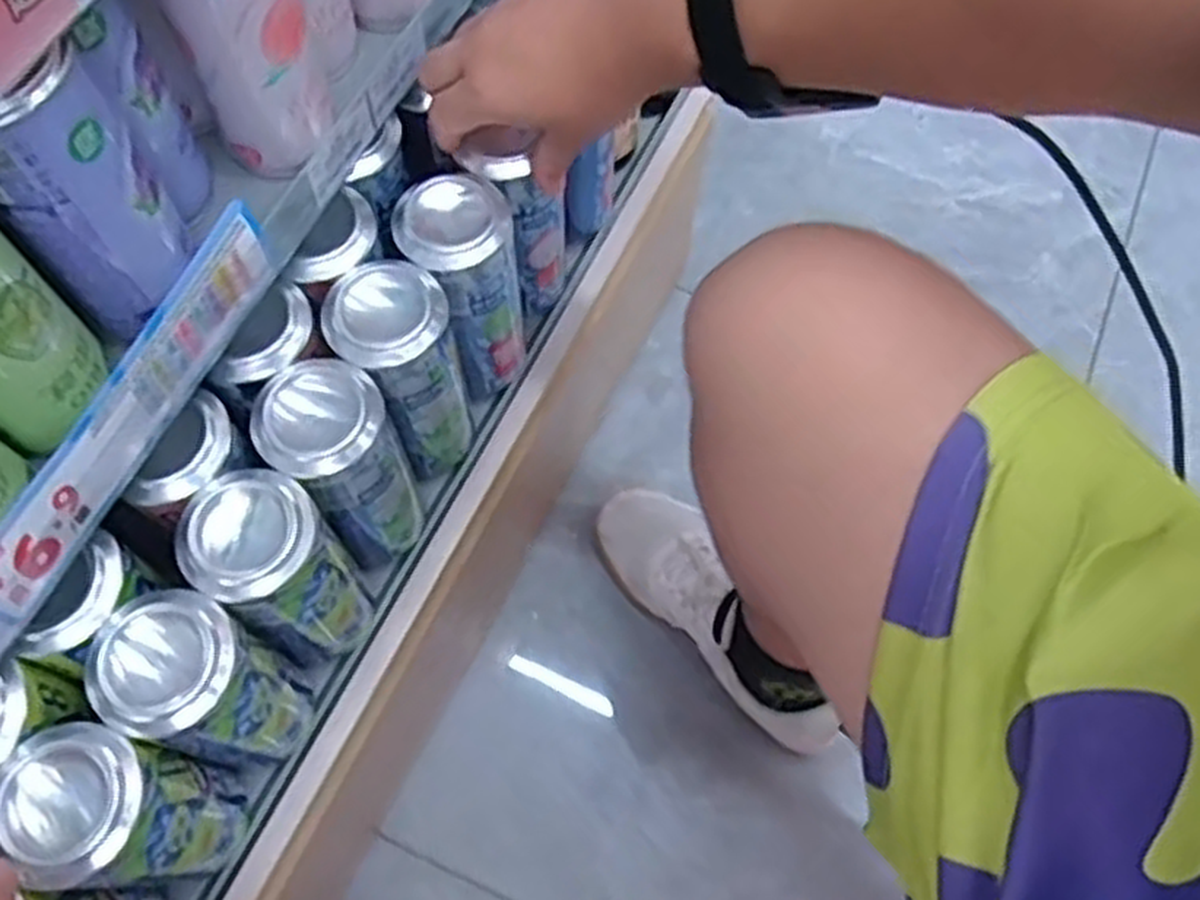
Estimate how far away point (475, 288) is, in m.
0.553
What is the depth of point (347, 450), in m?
0.508
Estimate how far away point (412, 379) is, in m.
0.536
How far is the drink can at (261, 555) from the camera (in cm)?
51.4
